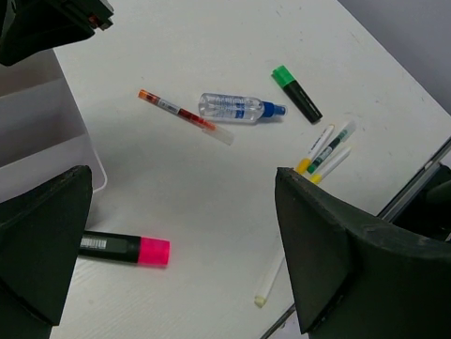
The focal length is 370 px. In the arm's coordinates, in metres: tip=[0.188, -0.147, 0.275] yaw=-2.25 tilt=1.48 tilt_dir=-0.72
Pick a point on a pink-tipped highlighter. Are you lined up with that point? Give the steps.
Pink-tipped highlighter: pixel (127, 248)
Spot straight below the gripper: (97, 291)
Error right in the image ≈ 0.021 m
Error up in the image ≈ 0.040 m
Image right, in the arm's axes = (cos(yaw), sin(yaw)) = (cos(-2.25), sin(-2.25)) = (-0.628, -0.778)
Image up, in the arm's axes = (-sin(yaw), cos(yaw)) = (0.778, -0.628)
Move = error right × image right + error up × image up = 0.021 × (-0.628, -0.778) + 0.040 × (0.778, -0.628) = (0.018, -0.041) m
Goal = tip + move = (0.188, -0.147) + (0.018, -0.041) = (0.206, -0.188) m
Length of the move = √(0.018² + (-0.041)²) = 0.045 m
Lined up (within 0.02 m)? 0.045 ≥ 0.02, so no
